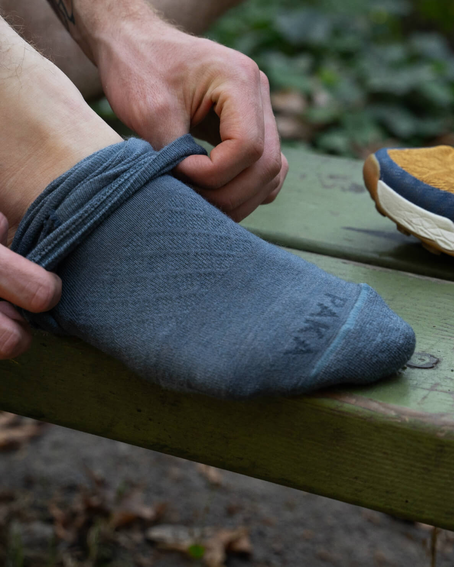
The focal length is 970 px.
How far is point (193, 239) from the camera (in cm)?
52.1
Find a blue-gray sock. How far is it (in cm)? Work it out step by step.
Pixel: (196, 285)
Edges: (29, 209), (389, 373)
Size in the image = √((389 − 29)² + (373 − 209)²) = 396 px
Real size ≈ 21.0 cm
Distance from the camera = focal length × real size / size in the image = 970 × 21.0 / 396 = 51.4 cm
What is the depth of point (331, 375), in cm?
48.9
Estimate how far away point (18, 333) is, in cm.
51.9
